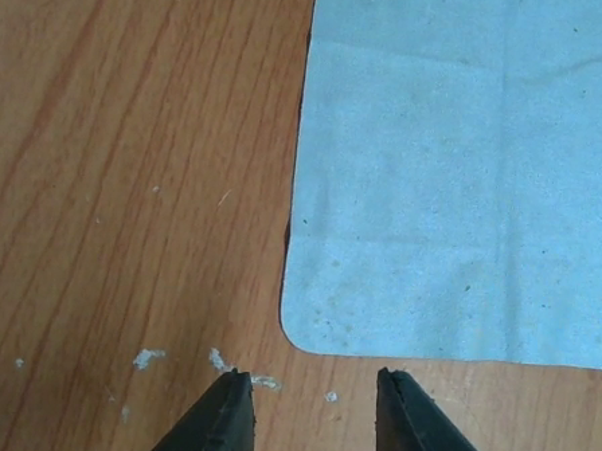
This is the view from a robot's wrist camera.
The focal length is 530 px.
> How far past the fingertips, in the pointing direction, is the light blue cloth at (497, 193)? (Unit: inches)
2.9 in
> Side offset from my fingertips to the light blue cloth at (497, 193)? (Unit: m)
right by 0.055 m
